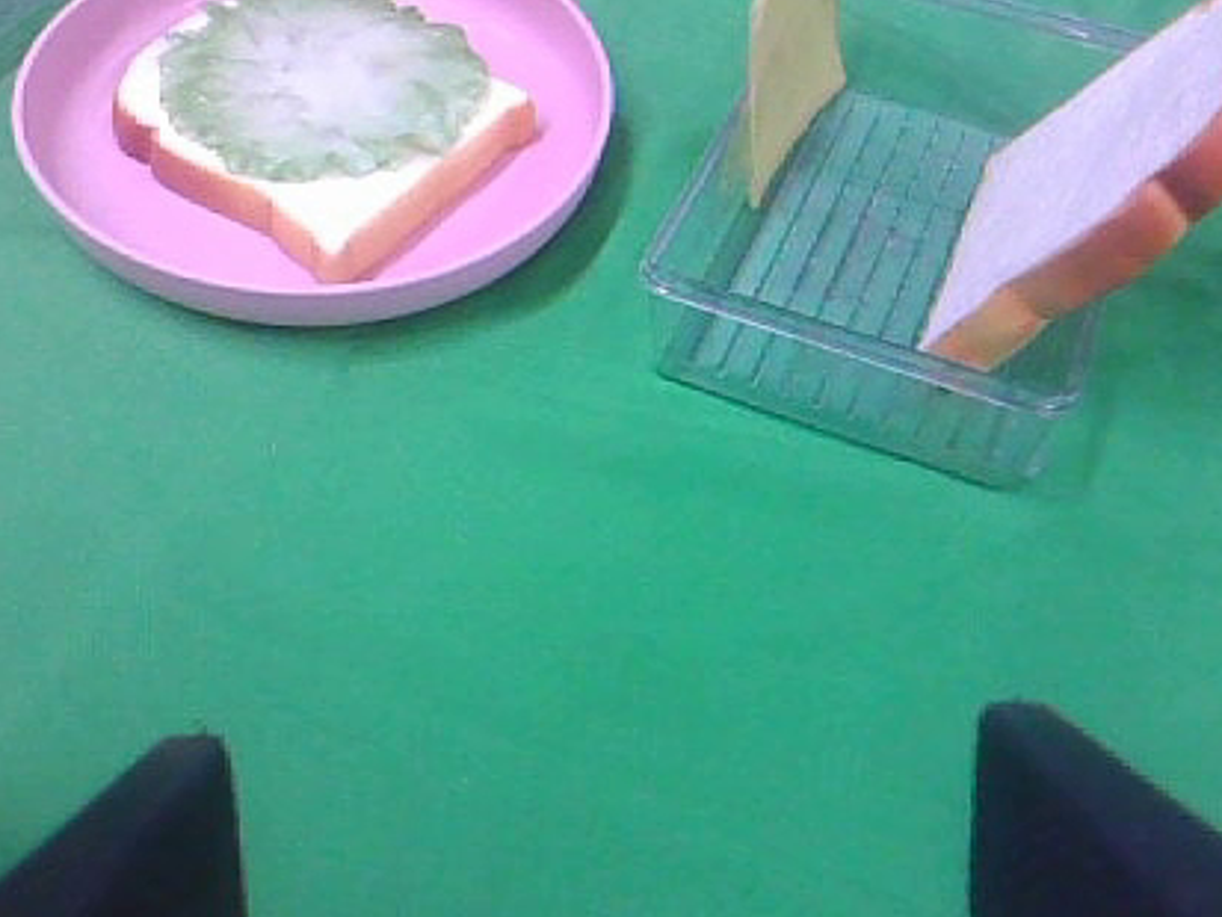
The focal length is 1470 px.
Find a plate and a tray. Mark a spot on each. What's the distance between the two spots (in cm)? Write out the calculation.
Plate: pixel (161, 241), depth: about 49.7 cm
Tray: pixel (779, 312), depth: about 44.0 cm
Offset in the image plane: about 20.2 cm
Depth offset = 49.7 - 44.0 = 5.7 cm
Total distance = sqrt(offset in the image plane^2 + depth offset^2) = sqrt(20.2^2 + 5.7^2) = 21.0 cm
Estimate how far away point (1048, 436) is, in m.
0.433
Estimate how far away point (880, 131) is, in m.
0.563
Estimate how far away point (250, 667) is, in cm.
40.0
